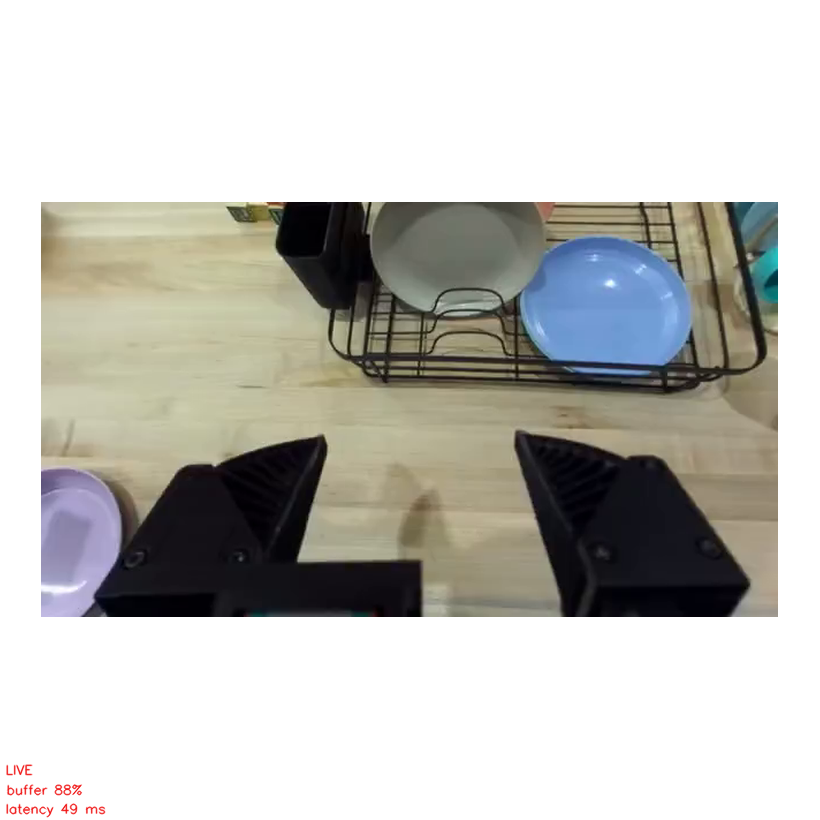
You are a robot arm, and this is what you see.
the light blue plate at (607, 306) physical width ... 181 millimetres
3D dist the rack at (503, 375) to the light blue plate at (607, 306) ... 139 millimetres
